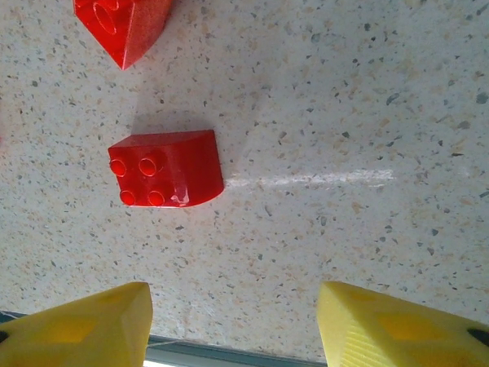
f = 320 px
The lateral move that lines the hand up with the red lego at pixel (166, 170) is 3.0 centimeters left.
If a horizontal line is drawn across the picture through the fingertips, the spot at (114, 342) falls below it.
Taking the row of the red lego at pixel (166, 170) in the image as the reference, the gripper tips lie below it.
